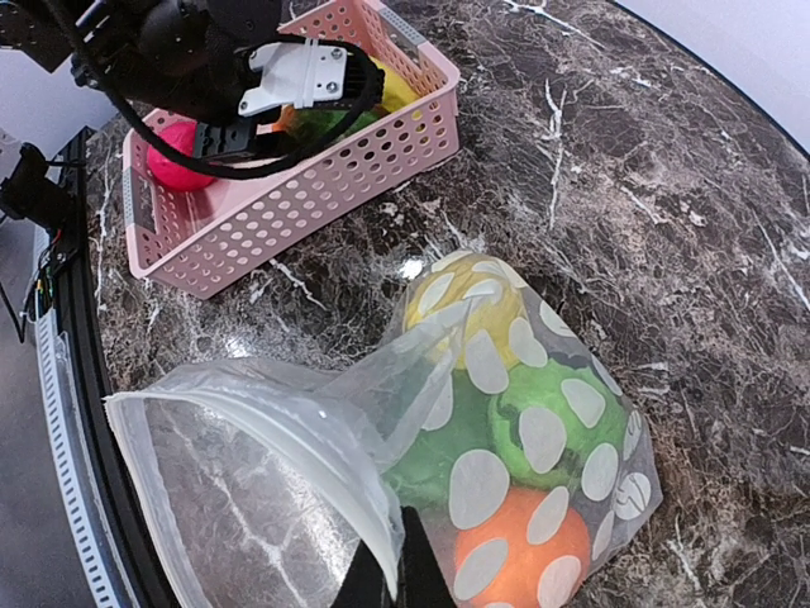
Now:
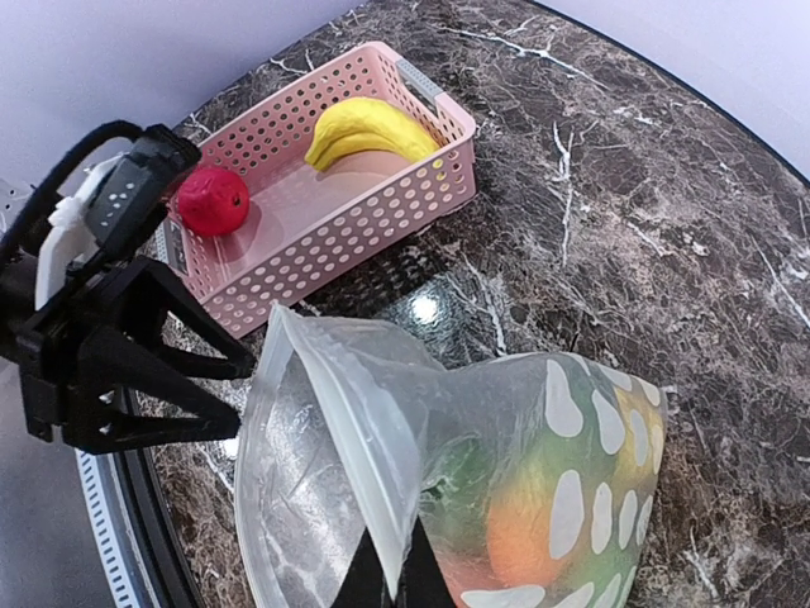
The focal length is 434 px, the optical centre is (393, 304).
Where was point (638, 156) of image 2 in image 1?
[635, 118]
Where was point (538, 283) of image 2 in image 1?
[522, 245]
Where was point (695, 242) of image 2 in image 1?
[692, 211]
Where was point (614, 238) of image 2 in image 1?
[606, 202]
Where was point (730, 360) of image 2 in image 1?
[726, 339]
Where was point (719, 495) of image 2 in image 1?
[707, 483]
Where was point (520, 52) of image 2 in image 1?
[514, 7]
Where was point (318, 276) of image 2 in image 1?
[289, 233]
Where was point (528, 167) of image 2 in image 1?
[516, 124]
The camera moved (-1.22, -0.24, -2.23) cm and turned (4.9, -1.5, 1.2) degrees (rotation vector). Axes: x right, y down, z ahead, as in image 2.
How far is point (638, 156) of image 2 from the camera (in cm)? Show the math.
Match in image 1: (635, 118)
Lens distortion: too large to triangulate
Depth ~ 35.8 cm
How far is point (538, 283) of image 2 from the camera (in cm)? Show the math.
Match in image 1: (522, 245)
Lens distortion: small
With the camera's turn undone = (522, 245) rotated by (-4.9, 1.5, -1.2) degrees = (532, 279)
Disparity in x = 532 - 538 = -6 px, too small to triangulate
Depth ~ 33.8 cm
